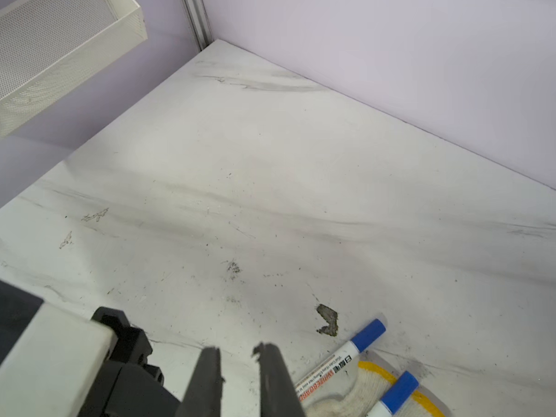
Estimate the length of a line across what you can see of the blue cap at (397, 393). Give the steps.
Real size: about 3.4 cm
Opposite edges: (386, 407), (413, 376)
Size in the image = sqrt((413 - 386)^2 + (407 - 376)^2) = 41 px
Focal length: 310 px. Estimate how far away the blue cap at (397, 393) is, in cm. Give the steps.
Depth = focal length * real size / size in the image = 310 * 3.4 / 41 = 25.7 cm
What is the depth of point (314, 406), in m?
0.29
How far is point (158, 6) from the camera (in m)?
0.62
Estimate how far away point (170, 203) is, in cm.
46.8
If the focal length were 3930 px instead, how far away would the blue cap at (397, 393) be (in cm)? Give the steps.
Depth = focal length * real size / size in the image = 3930 * 3.4 / 41 = 325.9 cm
